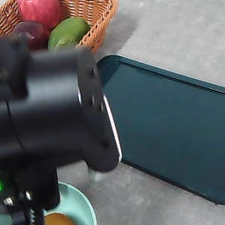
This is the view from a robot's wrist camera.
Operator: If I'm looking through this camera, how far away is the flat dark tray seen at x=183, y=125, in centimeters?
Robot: 50.2 cm
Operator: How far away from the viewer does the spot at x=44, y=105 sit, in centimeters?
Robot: 21.4 cm
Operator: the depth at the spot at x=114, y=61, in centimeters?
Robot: 59.6 cm
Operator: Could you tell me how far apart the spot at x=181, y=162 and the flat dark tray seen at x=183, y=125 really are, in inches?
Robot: 2.2 in
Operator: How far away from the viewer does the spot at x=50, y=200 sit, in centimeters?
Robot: 31.4 cm
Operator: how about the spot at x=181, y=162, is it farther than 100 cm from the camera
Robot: no
